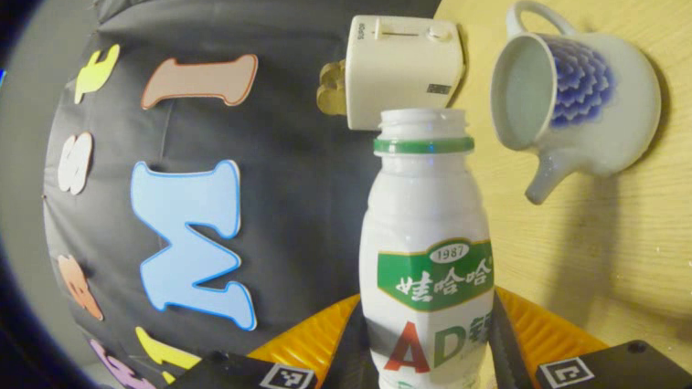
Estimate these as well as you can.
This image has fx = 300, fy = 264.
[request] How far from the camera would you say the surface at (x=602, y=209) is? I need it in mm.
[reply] 132 millimetres
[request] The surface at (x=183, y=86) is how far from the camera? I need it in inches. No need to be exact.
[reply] 25 inches
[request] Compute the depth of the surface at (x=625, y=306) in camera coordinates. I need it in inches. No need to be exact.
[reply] 4 inches
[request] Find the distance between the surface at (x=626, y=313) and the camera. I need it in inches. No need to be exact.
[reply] 4 inches
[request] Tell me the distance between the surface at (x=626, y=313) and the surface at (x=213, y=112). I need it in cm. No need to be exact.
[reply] 75 centimetres
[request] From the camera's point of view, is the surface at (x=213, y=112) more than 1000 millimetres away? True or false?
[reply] false
